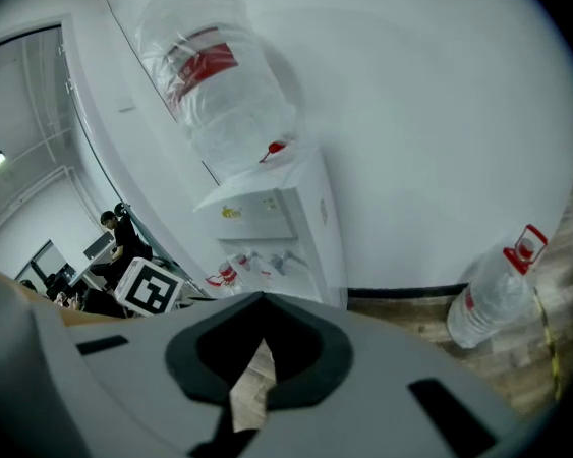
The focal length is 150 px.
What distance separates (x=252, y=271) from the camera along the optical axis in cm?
47.1

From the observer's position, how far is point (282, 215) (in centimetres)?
25.0

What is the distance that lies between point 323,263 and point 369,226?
0.288m

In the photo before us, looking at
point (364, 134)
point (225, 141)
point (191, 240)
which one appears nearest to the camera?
point (225, 141)

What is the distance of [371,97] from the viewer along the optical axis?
0.897ft

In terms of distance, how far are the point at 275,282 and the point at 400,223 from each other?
1.501 ft

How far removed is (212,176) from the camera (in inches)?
22.71

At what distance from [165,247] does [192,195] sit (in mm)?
301

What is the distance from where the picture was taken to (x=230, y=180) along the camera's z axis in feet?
1.042

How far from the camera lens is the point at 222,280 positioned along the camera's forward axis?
0.630m

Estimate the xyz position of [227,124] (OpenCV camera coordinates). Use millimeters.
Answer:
(-102, -187, 227)

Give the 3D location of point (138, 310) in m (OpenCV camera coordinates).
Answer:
(-0.163, 0.097, 0.118)

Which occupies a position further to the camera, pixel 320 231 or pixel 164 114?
pixel 164 114

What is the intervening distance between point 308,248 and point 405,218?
38.4 centimetres

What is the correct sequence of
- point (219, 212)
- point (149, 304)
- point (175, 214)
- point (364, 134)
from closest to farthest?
point (149, 304), point (219, 212), point (364, 134), point (175, 214)

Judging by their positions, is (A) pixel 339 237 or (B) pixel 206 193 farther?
(B) pixel 206 193

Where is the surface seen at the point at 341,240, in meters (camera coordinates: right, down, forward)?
(0.212, 0.046, 0.583)

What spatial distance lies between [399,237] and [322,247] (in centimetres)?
37.3

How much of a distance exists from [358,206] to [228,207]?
0.399 m

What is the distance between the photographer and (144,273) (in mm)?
138

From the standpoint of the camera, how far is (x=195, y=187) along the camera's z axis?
648mm

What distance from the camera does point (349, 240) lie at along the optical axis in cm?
57.8
